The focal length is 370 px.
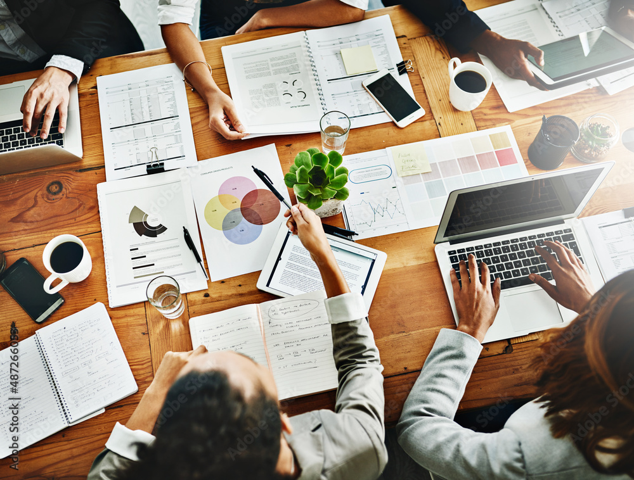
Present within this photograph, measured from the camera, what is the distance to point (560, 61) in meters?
1.21

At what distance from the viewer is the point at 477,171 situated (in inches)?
44.2

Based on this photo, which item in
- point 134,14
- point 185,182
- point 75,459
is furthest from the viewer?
point 134,14

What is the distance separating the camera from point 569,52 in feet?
3.97

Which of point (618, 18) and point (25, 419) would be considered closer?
point (25, 419)

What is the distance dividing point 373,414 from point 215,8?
1.70 metres

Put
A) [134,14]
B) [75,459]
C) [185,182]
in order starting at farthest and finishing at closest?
[134,14] > [185,182] > [75,459]

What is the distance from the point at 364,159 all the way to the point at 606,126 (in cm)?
73

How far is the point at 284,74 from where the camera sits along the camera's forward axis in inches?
48.5

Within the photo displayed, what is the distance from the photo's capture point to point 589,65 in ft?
3.90

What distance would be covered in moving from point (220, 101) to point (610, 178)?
119cm

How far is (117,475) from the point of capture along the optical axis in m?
0.80

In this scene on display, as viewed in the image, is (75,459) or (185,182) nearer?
(75,459)

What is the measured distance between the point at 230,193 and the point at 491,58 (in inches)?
38.2

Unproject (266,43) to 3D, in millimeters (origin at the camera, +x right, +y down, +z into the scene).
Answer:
(-173, -675, 1271)

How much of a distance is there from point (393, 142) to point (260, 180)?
43cm

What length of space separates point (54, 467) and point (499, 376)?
109cm

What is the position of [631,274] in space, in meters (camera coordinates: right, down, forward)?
(0.66, 0.07, 0.78)

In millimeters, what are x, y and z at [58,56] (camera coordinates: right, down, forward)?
(-831, -589, 1189)

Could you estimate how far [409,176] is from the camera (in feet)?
3.67

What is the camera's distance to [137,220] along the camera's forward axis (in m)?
1.07

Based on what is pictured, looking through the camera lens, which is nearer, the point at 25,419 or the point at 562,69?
the point at 25,419

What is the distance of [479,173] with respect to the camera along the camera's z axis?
1121 millimetres
